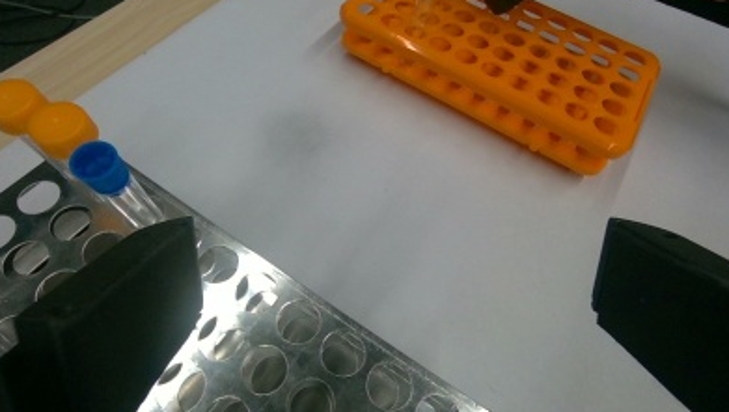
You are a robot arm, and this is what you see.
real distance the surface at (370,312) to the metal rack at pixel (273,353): 95 mm
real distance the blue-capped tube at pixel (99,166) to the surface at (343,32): 256 mm
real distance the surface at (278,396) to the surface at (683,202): 338 mm
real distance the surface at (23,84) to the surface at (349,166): 195 mm
